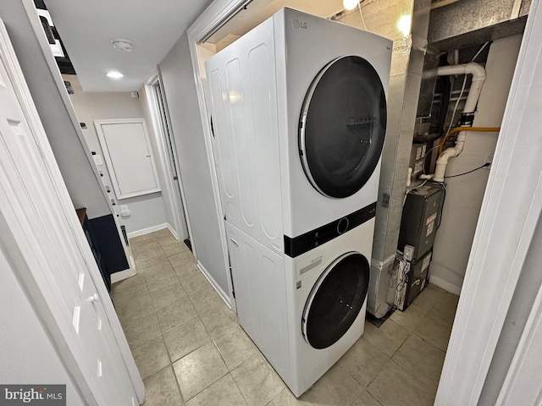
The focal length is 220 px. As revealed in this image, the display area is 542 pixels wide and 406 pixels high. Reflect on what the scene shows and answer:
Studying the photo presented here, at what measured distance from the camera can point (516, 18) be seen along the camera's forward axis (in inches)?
45.0

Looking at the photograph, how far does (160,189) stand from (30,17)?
2.66 m

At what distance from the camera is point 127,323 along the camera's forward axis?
1947 mm

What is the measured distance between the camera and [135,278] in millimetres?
2557

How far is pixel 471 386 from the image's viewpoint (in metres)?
0.56

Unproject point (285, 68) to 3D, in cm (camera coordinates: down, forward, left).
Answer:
(-46, 76, -5)

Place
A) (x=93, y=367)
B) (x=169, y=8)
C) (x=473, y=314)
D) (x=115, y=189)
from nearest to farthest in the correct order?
1. (x=473, y=314)
2. (x=93, y=367)
3. (x=169, y=8)
4. (x=115, y=189)

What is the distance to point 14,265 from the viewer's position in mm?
516

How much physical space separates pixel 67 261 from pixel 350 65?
4.45 ft

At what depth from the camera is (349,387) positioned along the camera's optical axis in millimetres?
1353

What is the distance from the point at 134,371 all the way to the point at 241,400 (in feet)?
2.17

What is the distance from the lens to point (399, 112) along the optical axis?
4.22ft

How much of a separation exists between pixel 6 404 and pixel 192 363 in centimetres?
132

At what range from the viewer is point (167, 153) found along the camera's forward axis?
9.21 ft

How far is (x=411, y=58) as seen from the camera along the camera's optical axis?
47.5 inches

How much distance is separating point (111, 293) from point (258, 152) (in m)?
2.39

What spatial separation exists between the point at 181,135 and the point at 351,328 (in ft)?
6.83

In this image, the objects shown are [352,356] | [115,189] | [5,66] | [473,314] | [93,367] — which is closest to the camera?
[473,314]

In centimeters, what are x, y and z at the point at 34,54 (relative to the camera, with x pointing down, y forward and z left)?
(-84, 126, 134)

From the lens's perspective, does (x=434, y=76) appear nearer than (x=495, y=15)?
No

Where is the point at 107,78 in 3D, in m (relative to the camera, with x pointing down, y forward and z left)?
(-1.28, 2.28, 1.68)

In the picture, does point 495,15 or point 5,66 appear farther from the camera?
point 495,15

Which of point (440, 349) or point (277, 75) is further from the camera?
point (440, 349)
